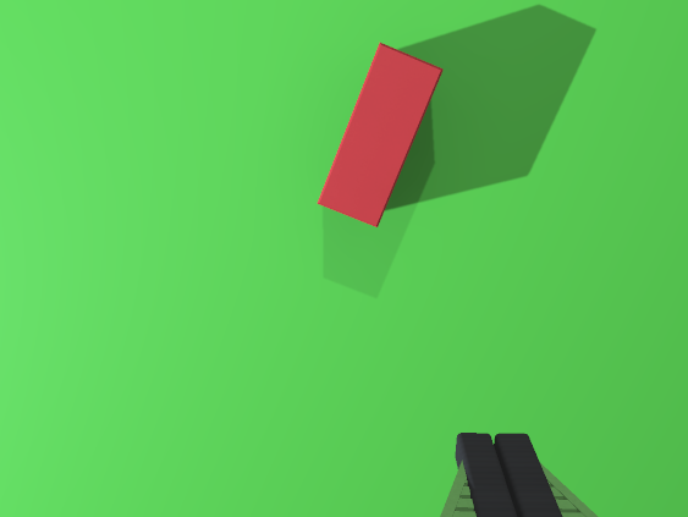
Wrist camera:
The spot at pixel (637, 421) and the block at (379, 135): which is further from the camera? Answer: spot at pixel (637, 421)
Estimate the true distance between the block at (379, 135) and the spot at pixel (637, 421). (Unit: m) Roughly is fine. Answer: 0.18
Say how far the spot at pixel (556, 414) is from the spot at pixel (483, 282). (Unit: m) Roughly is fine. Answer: 0.07
